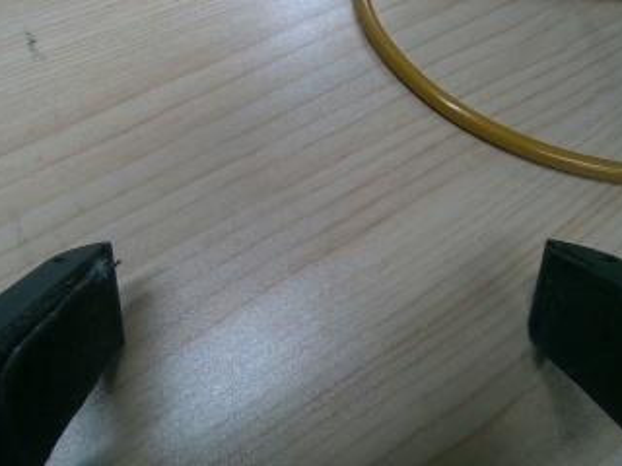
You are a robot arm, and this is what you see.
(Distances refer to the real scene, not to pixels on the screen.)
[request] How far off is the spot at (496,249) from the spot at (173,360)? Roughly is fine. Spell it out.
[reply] nine centimetres
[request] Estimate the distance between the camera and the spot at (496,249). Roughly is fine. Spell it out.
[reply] twelve centimetres
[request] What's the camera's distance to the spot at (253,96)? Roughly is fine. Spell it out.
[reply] thirteen centimetres
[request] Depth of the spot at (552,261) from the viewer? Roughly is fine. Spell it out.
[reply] eight centimetres
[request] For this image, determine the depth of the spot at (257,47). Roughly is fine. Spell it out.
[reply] fourteen centimetres
